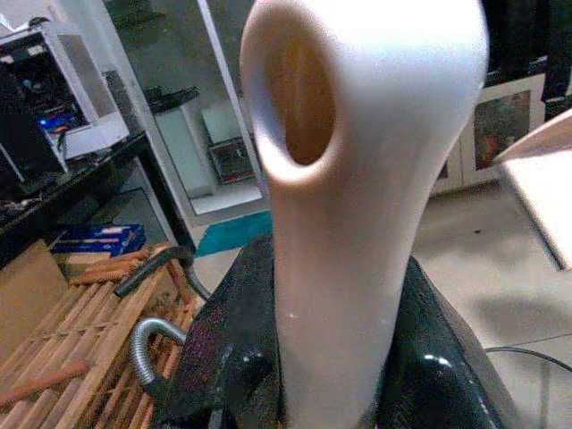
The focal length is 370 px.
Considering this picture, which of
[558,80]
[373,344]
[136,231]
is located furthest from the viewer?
[136,231]

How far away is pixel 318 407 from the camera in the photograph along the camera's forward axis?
0.212 ft

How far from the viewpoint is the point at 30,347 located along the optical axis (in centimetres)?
84.0

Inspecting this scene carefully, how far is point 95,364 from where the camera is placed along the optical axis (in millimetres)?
718

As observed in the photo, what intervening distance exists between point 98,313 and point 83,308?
8.0cm

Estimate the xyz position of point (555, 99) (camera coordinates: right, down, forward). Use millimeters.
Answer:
(576, -247, 772)

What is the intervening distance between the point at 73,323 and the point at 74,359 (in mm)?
160

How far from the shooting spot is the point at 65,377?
0.693 meters

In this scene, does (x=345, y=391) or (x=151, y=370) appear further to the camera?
(x=151, y=370)

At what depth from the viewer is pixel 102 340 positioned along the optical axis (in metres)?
0.783

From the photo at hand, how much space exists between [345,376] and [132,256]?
1.079 metres

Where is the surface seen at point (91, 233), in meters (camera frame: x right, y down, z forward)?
(-0.680, 0.067, 1.260)

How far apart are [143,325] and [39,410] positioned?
242 millimetres

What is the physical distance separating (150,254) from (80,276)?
20.4 centimetres

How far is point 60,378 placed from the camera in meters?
0.693

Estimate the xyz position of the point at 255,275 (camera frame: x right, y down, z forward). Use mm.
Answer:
(-6, 12, 71)

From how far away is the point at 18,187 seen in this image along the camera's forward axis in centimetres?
98.1

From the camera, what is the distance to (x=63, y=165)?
1.224m

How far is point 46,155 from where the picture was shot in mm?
1102

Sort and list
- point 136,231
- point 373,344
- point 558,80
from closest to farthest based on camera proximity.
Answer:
1. point 373,344
2. point 558,80
3. point 136,231

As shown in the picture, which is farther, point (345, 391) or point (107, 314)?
point (107, 314)
